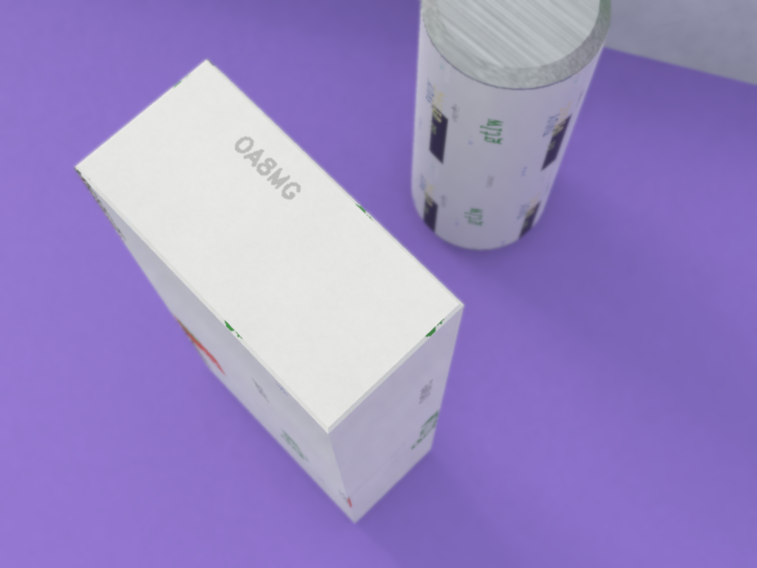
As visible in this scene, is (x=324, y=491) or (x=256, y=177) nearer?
(x=256, y=177)

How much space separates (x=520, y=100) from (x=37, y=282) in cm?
21.3

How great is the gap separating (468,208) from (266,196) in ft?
0.51

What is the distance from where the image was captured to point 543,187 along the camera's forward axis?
1.196 ft

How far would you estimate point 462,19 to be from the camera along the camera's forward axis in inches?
11.25

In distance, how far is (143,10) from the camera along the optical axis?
443 millimetres

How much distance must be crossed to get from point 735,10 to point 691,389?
0.14 metres

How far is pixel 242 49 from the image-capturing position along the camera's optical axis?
1.432 feet

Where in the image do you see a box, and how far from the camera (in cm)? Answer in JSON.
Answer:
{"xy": [282, 284], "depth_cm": 21.6}

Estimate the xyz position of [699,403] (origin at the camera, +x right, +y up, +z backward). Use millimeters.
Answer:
(119, -44, -387)

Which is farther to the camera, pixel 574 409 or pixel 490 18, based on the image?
pixel 574 409

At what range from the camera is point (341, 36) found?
1.437 feet

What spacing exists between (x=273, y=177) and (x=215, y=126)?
18mm

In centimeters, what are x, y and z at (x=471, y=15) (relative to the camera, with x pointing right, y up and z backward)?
(2.5, 7.4, -28.6)

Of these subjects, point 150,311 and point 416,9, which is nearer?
point 150,311

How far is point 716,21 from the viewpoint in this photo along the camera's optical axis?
399 millimetres

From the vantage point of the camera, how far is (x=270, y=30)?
0.44 m

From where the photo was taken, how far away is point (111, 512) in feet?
1.24
